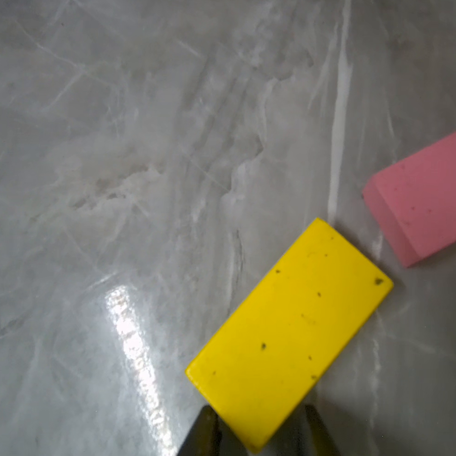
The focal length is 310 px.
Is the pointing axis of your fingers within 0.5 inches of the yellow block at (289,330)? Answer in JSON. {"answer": false}
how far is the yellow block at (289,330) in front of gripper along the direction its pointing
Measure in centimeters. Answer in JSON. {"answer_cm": 1.3}
